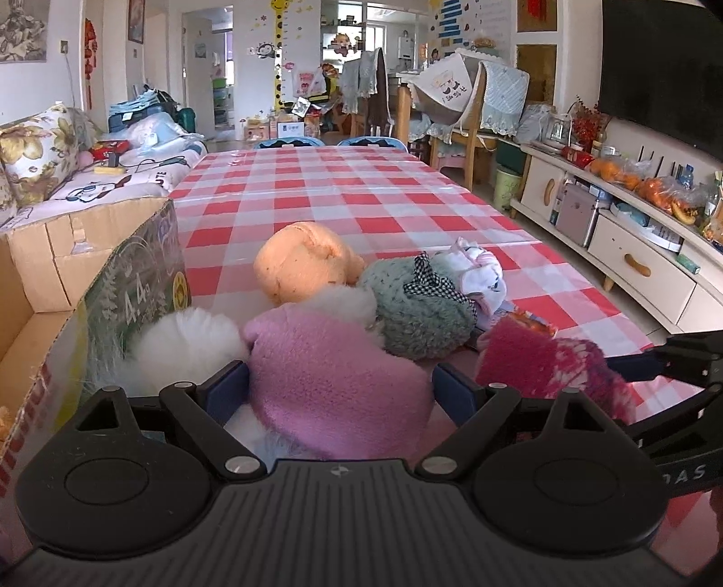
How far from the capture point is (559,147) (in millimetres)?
1207

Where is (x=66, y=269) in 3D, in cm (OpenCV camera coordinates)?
(-24.7, -1.5, 22.7)

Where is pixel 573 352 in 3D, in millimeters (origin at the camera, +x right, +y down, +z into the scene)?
(107, 31, 128)

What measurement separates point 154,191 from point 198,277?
2.495 ft

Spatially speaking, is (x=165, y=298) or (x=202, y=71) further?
(x=202, y=71)

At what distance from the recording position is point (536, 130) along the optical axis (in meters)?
1.391

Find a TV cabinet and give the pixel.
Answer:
(632, 244)

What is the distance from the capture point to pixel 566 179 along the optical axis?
1164mm

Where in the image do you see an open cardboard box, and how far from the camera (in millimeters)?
(58, 279), 227 millimeters

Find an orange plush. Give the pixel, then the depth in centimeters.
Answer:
[303,262], 21.5 centimeters

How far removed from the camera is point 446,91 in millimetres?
1530

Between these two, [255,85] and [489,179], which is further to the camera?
[255,85]

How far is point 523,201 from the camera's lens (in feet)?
4.873

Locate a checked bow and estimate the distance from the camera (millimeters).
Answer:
[428, 284], 196 millimeters

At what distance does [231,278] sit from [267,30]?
13.072 feet

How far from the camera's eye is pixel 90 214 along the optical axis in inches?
8.41

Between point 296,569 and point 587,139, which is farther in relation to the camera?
point 587,139

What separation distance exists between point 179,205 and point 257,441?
46.7 centimetres

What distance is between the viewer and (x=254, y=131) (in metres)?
3.470

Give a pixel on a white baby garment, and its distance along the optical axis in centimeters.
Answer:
(479,271), 22.4 centimeters

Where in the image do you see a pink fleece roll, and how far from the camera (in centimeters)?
(335, 375), 12.1 centimeters

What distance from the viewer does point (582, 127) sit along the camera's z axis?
113.4 centimetres

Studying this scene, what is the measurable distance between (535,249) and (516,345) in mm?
285
